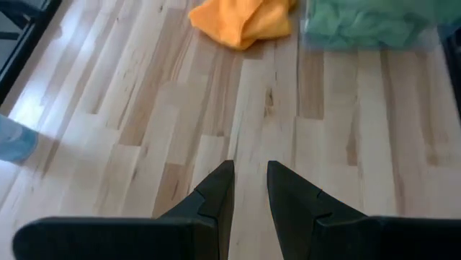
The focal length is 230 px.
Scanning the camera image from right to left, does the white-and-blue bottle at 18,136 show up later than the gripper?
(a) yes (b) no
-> a
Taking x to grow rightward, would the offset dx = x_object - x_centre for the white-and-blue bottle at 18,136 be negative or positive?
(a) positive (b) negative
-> b
